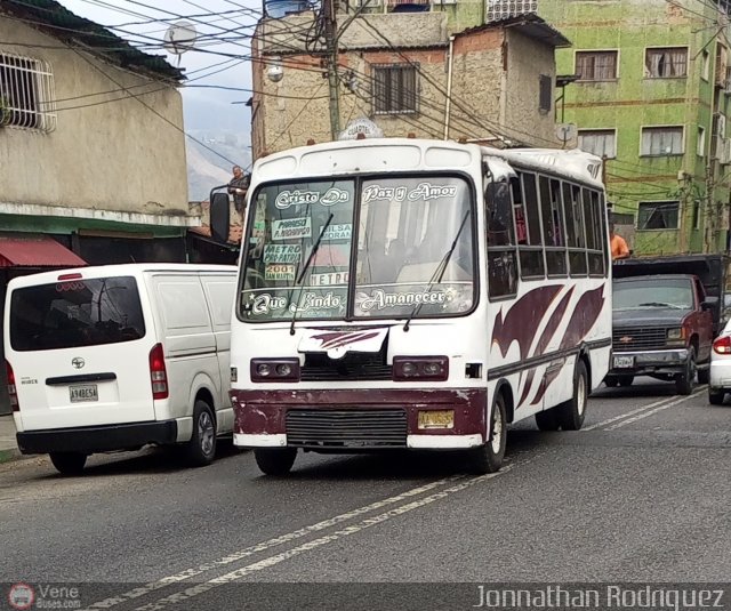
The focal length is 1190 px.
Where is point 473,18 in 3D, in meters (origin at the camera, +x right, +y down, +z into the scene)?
(4.11, -10.92, 45.22)

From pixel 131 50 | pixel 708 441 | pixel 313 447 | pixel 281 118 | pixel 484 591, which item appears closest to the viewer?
pixel 484 591

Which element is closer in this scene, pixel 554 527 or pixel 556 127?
pixel 554 527

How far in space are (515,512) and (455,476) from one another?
1.82 m

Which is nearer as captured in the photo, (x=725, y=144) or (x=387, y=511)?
(x=387, y=511)

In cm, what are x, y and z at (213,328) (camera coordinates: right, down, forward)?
(-169, 25, 1316)

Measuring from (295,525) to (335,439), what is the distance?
179 centimetres

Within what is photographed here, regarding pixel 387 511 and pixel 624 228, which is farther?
pixel 624 228

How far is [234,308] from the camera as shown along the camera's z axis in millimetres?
10641

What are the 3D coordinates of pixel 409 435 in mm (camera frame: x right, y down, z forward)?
(368, 1090, 9938)

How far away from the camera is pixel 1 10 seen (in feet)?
62.6

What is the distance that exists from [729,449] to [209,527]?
19.5 feet

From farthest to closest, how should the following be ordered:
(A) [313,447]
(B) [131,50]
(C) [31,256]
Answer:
(B) [131,50] → (C) [31,256] → (A) [313,447]

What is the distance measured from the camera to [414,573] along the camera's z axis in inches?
267

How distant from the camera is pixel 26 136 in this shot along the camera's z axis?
19.6 metres

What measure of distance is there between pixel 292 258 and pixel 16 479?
182 inches

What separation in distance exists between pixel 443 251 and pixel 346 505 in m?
2.38

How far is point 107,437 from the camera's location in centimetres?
1172

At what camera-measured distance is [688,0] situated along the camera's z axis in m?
51.2

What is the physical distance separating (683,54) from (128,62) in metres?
34.7

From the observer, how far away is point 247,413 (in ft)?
34.2

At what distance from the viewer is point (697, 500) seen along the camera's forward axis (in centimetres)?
905

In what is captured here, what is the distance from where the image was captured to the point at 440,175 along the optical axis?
33.9 ft
